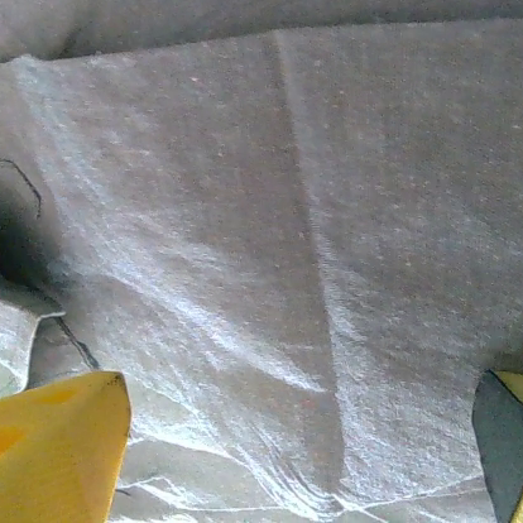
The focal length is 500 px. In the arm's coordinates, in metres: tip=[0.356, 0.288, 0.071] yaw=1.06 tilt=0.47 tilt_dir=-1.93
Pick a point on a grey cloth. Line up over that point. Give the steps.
Grey cloth: pixel (301, 229)
Going straight down, the gripper lands at: (359, 308)
Error right in the image ≈ -0.015 m
Error up in the image ≈ 0.018 m
Image right, in the arm's axes = (cos(yaw), sin(yaw)) = (cos(1.06), sin(1.06)) = (0.489, 0.872)
Image up, in the arm's axes = (-sin(yaw), cos(yaw)) = (-0.872, 0.489)
Move = error right · image right + error up · image up = -0.015 · (0.489, 0.872) + 0.018 · (-0.872, 0.489) = (-0.023, -0.004) m
Target = tip + move = (0.356, 0.288) + (-0.023, -0.004) = (0.333, 0.284) m
Distance to move = √((-0.023)² + (-0.004)²) = 0.023 m
Already lined up (within 0.02 m)? 0.023 ≥ 0.02, so no
